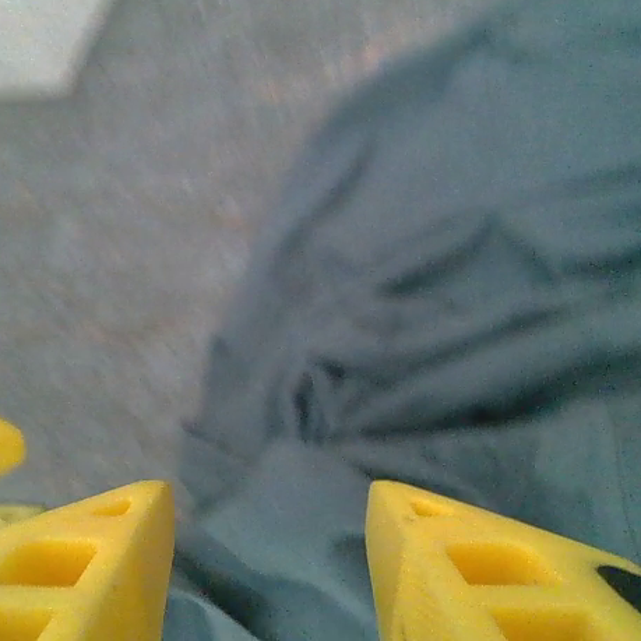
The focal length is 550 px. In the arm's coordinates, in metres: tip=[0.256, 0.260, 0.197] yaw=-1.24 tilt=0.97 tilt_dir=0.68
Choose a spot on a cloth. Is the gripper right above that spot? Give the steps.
Cloth: pixel (469, 319)
Where the gripper would land: (452, 532)
Gap right in the image ≈ 0.025 m
Gap up in the image ≈ 0.081 m
Image right, in the arm's axes = (cos(yaw), sin(yaw)) = (cos(-1.24), sin(-1.24)) = (0.325, -0.946)
Image up, in the arm's axes = (-sin(yaw), cos(yaw)) = (0.946, 0.325)
Move = gap right * image right + gap up * image up = 0.025 * (0.325, -0.946) + 0.081 * (0.946, 0.325) = (0.085, 0.003) m
New position = tip + move = (0.256, 0.260) + (0.085, 0.003) = (0.341, 0.263) m
Length of the move = sqrt(0.085^2 + 0.003^2) = 0.085 m
Lined up (within 0.02 m)? 0.085 >= 0.02, so no
